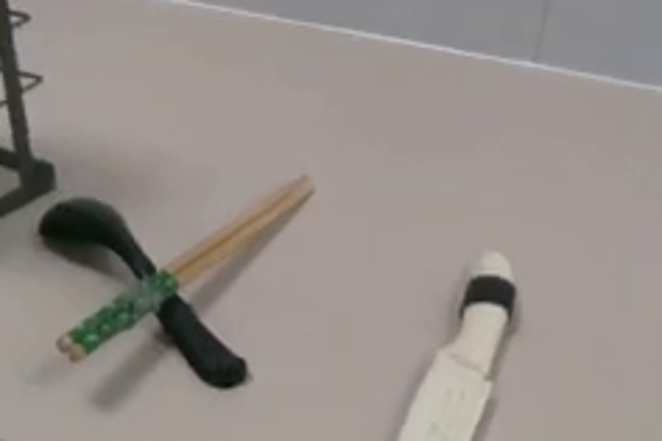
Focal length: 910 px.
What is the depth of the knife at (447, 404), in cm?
35.1
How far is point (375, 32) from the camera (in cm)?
85.2
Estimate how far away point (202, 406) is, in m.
0.364
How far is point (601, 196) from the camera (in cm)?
56.1
